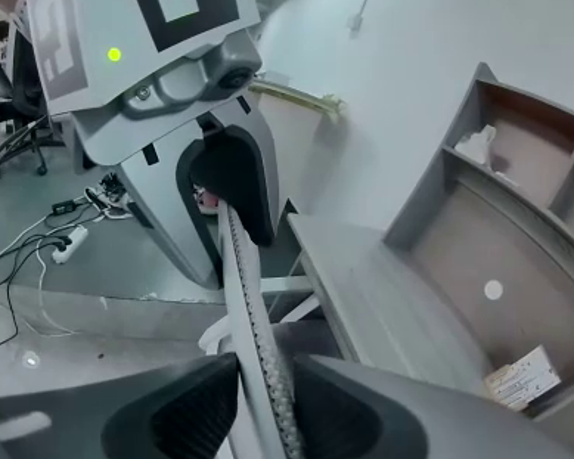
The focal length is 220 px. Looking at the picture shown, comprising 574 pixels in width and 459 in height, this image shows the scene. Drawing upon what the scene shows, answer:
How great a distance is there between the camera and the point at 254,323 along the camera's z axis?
0.116 m

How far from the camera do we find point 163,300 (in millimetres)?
705

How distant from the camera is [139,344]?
754 mm

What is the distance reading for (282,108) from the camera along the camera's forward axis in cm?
86.8

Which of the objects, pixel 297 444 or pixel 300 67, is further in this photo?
pixel 300 67

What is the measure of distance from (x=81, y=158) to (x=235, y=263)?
10.2cm

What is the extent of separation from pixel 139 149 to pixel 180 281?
83.2 cm

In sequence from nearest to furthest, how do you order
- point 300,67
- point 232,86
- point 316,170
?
point 232,86 → point 316,170 → point 300,67

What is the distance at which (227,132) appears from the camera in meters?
0.127

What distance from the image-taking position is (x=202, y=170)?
16.4cm

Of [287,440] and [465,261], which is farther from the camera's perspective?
[465,261]

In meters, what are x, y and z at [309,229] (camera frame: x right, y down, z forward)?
(0.059, 0.000, 0.588)

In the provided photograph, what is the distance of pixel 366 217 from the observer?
0.939 m

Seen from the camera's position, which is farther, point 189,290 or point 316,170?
point 316,170

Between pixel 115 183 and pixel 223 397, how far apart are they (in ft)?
4.513

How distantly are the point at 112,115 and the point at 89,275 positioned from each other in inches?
35.31

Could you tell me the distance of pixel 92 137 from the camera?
0.219 ft

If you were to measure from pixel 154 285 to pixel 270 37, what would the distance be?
3570 mm

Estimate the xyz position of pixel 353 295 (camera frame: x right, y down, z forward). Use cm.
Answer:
(13.5, 13.2, 43.3)

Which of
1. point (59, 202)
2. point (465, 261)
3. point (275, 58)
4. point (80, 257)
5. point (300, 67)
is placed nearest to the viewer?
point (465, 261)

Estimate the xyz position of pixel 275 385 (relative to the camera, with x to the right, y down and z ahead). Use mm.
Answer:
(-4, 73, 90)

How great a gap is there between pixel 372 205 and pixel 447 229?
13.44 inches

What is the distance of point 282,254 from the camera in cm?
117.6
